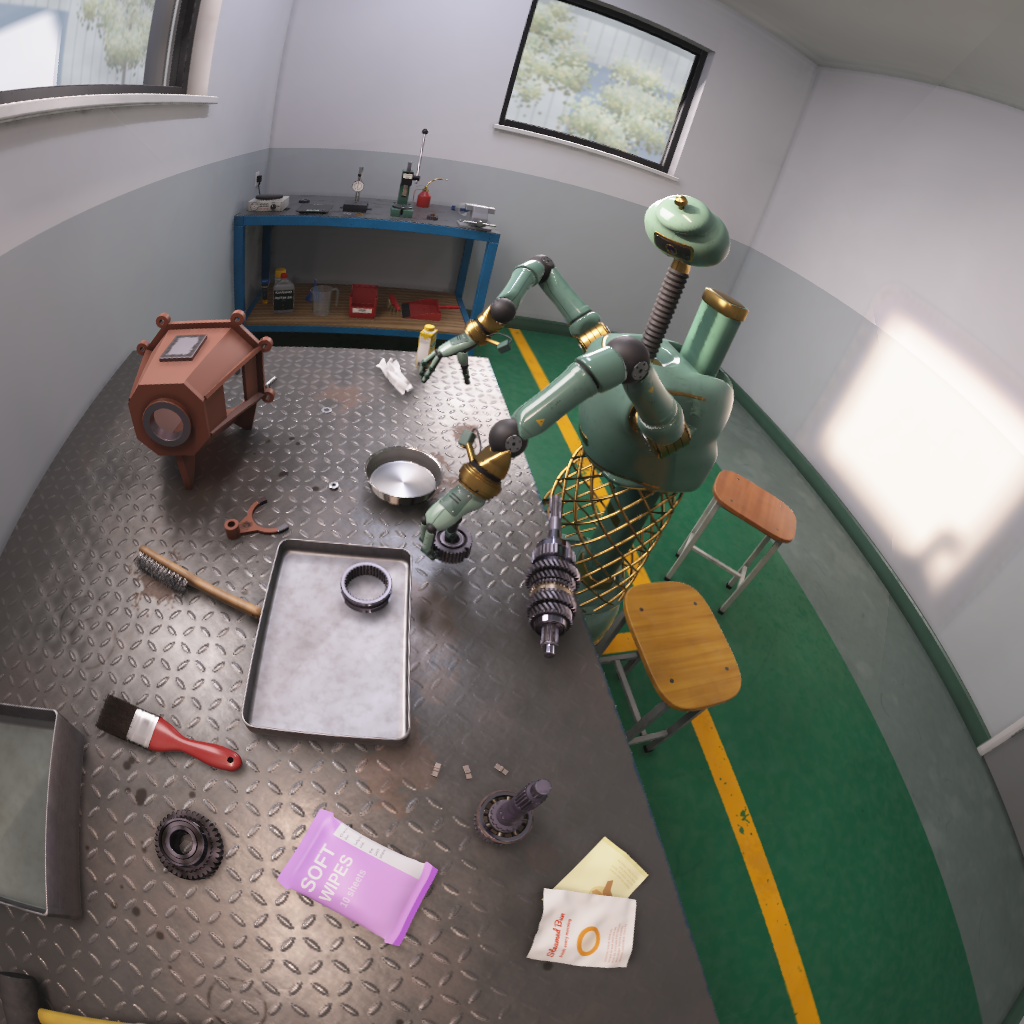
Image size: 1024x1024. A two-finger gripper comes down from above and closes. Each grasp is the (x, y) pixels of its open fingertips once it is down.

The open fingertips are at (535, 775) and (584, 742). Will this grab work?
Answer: No

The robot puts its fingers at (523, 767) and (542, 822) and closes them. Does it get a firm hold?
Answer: Yes

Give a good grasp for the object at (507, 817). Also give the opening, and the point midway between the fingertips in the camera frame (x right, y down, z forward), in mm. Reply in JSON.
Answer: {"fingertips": [[517, 778], [548, 812]], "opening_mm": 44, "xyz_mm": [20, 265, 400]}

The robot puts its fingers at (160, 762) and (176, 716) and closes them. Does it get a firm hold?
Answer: Yes

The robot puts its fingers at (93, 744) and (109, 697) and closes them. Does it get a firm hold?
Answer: No

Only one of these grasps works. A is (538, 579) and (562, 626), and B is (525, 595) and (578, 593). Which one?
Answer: B

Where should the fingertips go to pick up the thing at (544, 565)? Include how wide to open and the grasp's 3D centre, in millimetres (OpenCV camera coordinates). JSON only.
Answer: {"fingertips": [[523, 591], [578, 598]], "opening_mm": 89, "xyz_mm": [61, 129, 742]}

